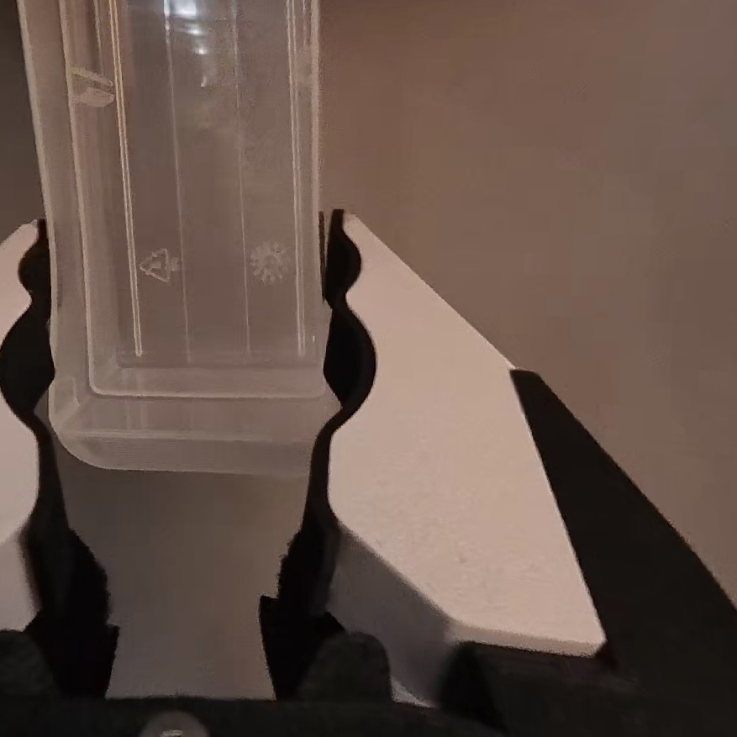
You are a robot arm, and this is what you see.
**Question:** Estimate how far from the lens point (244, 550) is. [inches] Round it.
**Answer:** approximately 10 inches

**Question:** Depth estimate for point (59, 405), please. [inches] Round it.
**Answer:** approximately 5 inches

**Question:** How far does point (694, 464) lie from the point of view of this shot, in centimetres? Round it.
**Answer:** approximately 28 centimetres

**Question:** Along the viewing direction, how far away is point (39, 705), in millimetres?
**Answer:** approximately 52 millimetres

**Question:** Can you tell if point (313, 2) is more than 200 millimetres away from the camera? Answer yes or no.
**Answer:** no

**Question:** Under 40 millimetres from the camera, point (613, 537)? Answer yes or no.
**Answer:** no

